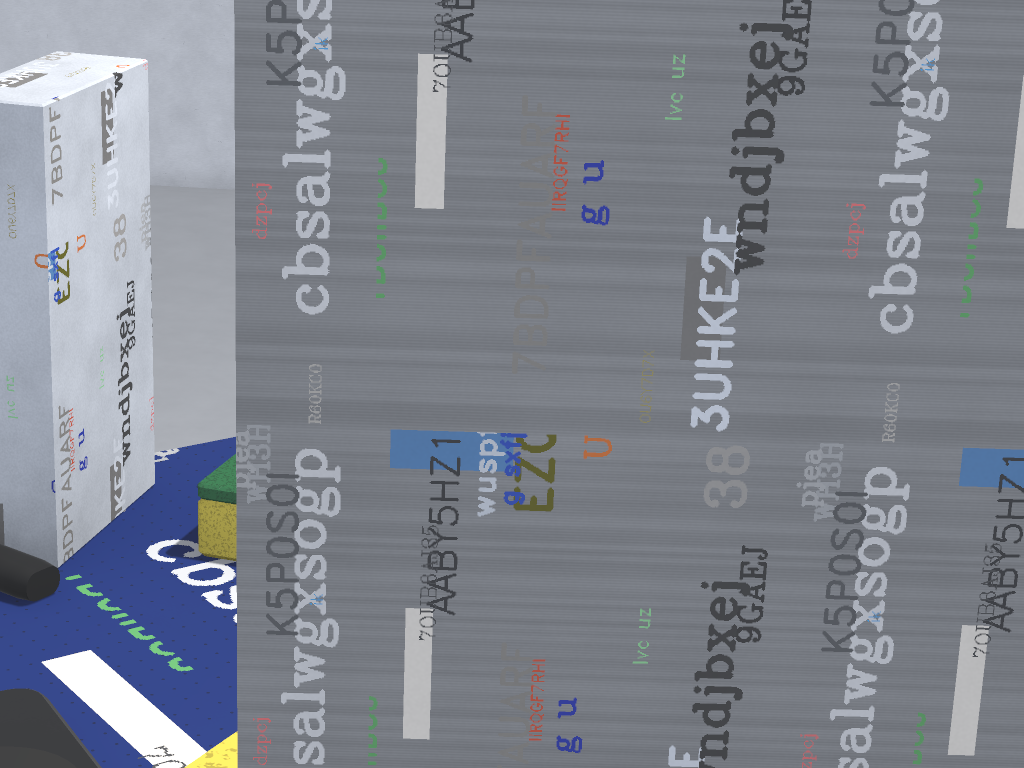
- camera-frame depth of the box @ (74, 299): 81.2 centimeters
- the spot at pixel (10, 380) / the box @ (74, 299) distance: 3.7 centimeters
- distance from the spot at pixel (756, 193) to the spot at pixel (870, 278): 2.7 centimeters
